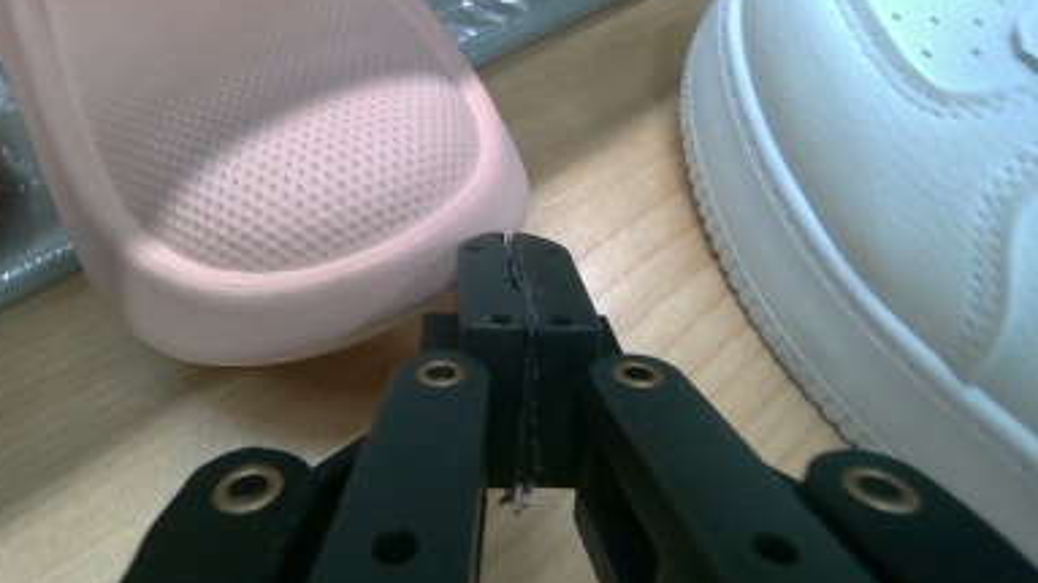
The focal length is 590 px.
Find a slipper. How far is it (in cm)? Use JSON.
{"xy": [280, 158], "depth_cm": 9.2}
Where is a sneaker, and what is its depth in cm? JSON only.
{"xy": [863, 107], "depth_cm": 12.0}
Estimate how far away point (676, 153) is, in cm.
17.4
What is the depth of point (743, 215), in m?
0.14
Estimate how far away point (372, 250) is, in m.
0.10
